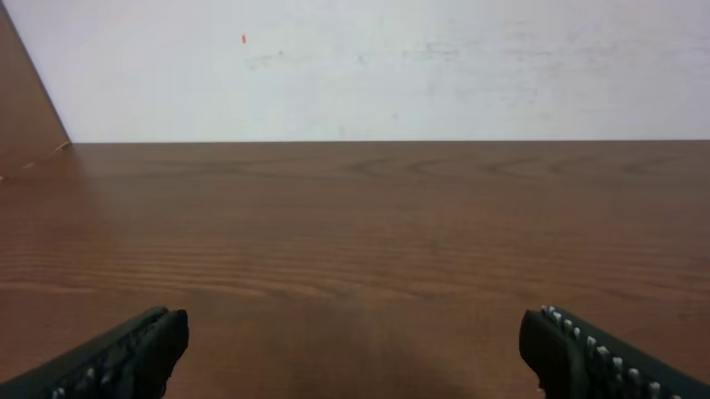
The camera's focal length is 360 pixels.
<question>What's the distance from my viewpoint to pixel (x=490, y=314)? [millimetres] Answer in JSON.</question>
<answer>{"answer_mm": 301}</answer>
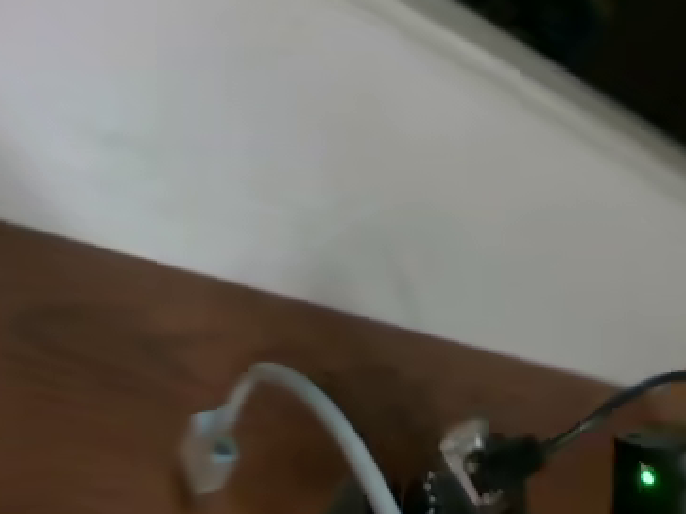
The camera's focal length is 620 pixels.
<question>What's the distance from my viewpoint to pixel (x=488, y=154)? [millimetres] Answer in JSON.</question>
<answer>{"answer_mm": 601}</answer>
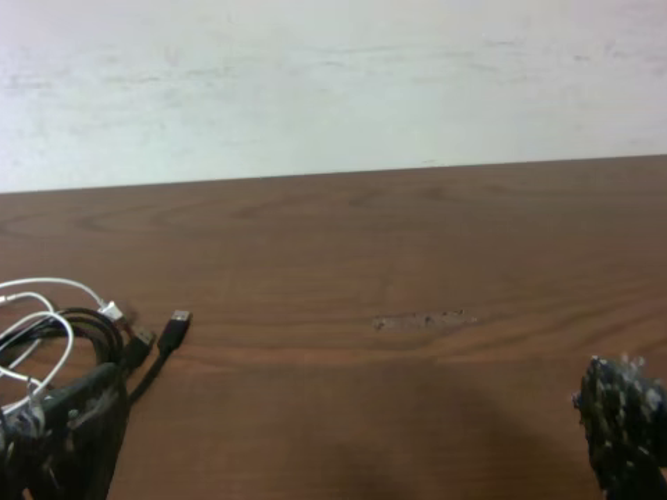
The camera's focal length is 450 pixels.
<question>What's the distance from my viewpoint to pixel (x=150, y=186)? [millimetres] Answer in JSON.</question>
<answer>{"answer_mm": 625}</answer>
